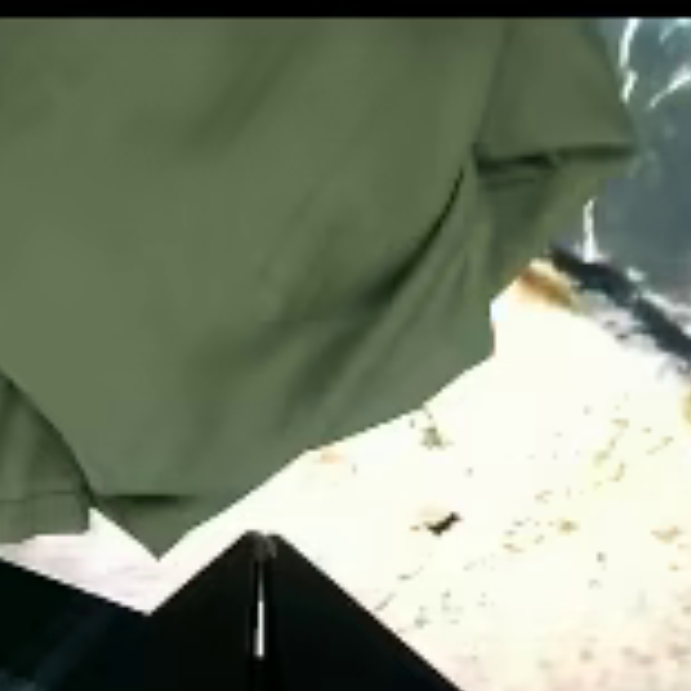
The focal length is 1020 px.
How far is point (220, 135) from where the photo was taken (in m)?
0.304

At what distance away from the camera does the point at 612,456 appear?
14.34 inches

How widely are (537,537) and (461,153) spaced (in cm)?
13.6

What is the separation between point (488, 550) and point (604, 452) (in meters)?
0.053

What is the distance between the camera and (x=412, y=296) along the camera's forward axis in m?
0.336

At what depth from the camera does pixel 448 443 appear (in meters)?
0.368

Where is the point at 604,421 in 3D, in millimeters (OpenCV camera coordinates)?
(90, 27, 365)

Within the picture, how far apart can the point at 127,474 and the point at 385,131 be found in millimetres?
138

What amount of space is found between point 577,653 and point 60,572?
0.194 m

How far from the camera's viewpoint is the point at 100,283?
0.309 metres

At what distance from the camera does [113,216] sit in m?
0.303

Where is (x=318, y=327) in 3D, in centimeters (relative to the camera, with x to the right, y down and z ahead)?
(-0.9, -0.6, 33.7)

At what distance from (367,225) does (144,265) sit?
7.1 centimetres

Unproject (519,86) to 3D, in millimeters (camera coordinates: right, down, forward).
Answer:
(55, -83, 346)

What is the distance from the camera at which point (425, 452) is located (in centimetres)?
36.8

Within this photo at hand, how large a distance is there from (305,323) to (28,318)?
0.088 meters

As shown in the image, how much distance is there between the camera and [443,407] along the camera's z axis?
1.208 feet

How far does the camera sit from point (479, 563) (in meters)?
0.368
